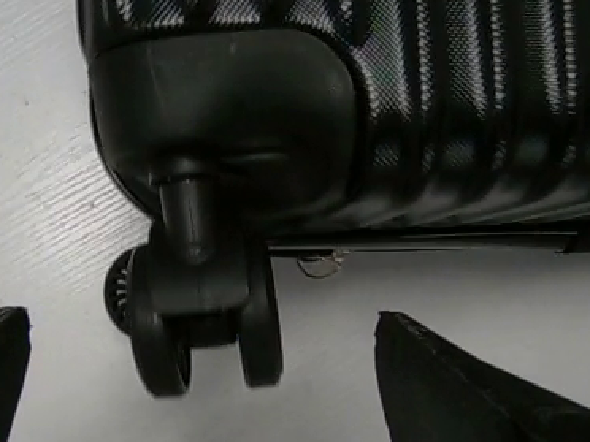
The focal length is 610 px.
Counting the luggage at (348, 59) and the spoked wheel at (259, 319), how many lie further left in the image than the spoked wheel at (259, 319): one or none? None.
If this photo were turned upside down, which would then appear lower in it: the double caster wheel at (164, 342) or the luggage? The luggage.
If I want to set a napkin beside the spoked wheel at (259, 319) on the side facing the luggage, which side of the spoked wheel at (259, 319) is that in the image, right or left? Right.
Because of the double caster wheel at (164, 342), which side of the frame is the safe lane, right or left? Right.
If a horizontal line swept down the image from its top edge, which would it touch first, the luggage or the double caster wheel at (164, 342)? The luggage.
